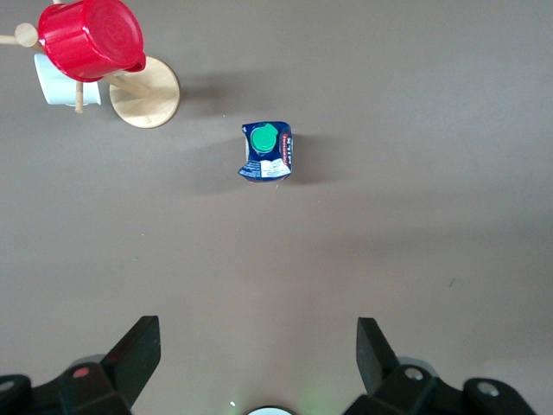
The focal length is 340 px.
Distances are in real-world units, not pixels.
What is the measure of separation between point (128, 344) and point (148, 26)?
0.624 meters

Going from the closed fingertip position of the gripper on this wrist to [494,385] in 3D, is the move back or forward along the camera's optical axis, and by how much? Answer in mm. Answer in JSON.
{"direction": "back", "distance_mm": 69}

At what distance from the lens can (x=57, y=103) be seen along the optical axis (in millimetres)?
466

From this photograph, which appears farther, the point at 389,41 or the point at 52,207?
the point at 52,207

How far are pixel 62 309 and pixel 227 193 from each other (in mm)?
417

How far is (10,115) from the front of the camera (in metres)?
0.614

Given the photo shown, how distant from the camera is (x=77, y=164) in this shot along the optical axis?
0.628 metres

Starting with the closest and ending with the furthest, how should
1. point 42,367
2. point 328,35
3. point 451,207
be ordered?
point 328,35 < point 451,207 < point 42,367

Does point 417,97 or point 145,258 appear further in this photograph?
point 145,258

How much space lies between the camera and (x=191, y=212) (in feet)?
2.106

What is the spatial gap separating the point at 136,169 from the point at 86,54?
0.325 meters

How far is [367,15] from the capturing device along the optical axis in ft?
1.918

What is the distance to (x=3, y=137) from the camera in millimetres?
621

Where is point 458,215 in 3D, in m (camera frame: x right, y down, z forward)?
(0.344, 0.009, 0.639)

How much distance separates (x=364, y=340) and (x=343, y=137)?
1.717ft

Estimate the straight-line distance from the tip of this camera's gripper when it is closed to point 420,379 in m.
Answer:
0.084

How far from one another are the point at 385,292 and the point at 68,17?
641 mm

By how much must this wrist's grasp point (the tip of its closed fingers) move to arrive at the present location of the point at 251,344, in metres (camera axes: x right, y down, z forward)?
(-0.046, 0.211, 0.520)

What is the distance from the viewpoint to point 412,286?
66.3cm

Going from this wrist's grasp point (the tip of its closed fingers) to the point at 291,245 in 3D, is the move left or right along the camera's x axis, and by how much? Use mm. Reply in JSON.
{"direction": "right", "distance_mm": 34}

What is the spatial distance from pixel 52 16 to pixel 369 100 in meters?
0.478

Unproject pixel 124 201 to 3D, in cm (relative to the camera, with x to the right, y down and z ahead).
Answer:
(-29.6, -1.8, 63.9)

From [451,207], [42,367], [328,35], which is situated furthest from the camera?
[42,367]

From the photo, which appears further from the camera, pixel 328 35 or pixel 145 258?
pixel 145 258

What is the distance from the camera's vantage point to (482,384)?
9.7 centimetres

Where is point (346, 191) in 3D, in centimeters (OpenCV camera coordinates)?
(12.8, -3.7, 63.4)

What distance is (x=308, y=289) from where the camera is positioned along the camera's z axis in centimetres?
66.5
